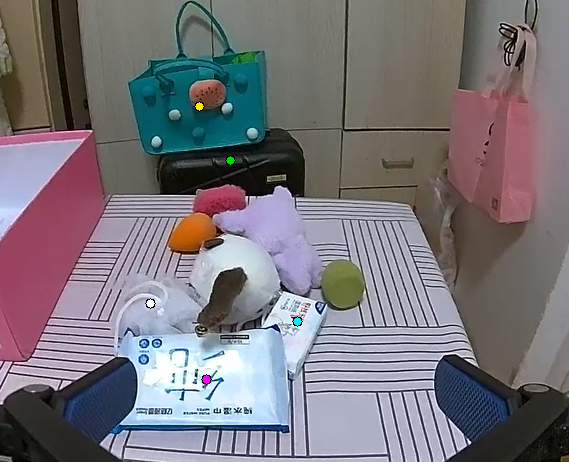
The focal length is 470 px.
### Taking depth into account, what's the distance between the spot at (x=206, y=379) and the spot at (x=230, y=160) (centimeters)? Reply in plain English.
Measured in 3D, the distance from the spot at (x=206, y=379) to the spot at (x=230, y=160) is 82.0 cm.

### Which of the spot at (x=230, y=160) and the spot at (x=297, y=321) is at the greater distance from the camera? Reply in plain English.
Measured from the camera, the farther of the spot at (x=230, y=160) and the spot at (x=297, y=321) is the spot at (x=230, y=160).

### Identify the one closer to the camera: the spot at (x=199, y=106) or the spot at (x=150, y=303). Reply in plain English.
Comparing the spot at (x=199, y=106) with the spot at (x=150, y=303), the nearer to the camera is the spot at (x=150, y=303).

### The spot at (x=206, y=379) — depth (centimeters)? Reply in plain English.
The distance from the camera to the spot at (x=206, y=379) is 32.3 cm.

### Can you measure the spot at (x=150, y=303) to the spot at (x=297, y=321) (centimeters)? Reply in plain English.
The 3D distance between the spot at (x=150, y=303) and the spot at (x=297, y=321) comes to 12.1 cm.

